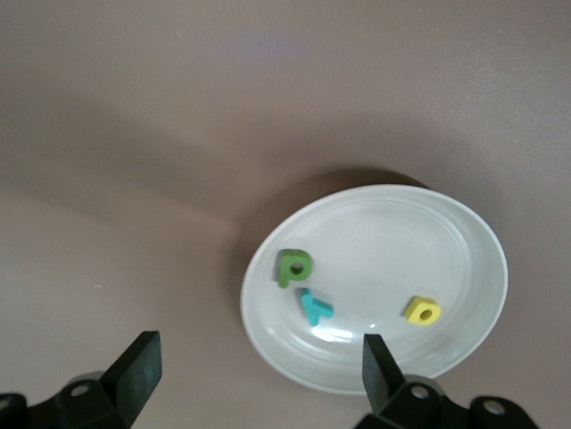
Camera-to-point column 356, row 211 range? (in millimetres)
Around 245 mm.

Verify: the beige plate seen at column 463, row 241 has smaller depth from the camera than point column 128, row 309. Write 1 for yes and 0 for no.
1

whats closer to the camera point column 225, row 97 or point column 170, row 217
Point column 225, row 97, it seems.

